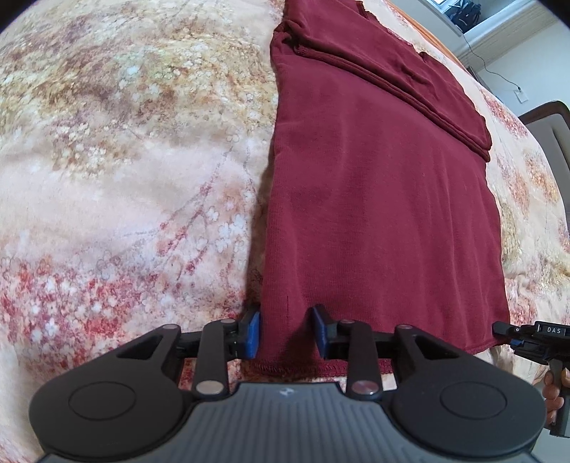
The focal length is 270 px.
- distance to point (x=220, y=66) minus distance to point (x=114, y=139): 45 millimetres
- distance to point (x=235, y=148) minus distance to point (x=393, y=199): -46 millimetres
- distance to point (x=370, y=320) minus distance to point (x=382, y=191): -45 millimetres
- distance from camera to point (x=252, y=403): 55 millimetres
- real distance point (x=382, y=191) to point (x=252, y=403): 195 millimetres
